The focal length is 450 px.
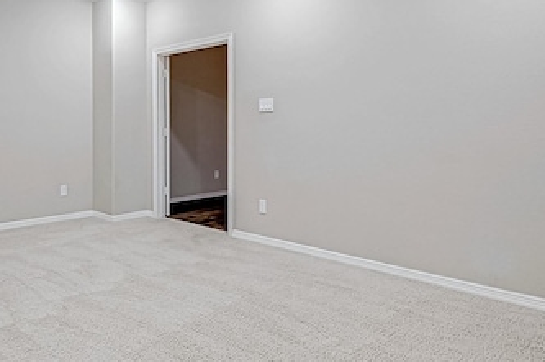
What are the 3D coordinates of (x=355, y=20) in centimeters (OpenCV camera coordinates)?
(68, -133, 364)

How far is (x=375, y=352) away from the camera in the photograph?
2.44 m

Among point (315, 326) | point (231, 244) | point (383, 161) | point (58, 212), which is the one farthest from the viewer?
point (58, 212)

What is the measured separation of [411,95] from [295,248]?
1717 mm

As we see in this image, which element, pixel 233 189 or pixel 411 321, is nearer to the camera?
pixel 411 321

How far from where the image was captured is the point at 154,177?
5.62 metres

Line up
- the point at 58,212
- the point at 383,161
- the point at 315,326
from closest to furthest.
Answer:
the point at 315,326, the point at 383,161, the point at 58,212

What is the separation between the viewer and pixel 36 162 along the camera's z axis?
5.08 metres

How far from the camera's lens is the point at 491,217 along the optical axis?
317cm

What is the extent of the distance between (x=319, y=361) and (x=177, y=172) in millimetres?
4910

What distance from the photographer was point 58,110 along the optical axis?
5.19 metres

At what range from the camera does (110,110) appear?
17.2ft

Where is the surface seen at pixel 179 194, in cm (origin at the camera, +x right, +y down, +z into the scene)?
(-146, 17, 693)

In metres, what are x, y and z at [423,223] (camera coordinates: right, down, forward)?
(1.08, 0.29, 3.47)

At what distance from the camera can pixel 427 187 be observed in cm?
342

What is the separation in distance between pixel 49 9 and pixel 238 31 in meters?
2.42

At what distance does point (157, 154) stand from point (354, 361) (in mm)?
3884

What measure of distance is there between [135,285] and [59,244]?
4.83ft

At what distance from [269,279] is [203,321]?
85 centimetres

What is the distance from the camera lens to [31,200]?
5079mm

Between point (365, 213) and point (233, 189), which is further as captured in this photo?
point (233, 189)

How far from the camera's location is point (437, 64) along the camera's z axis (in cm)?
327

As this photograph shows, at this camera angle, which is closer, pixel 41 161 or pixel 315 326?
pixel 315 326
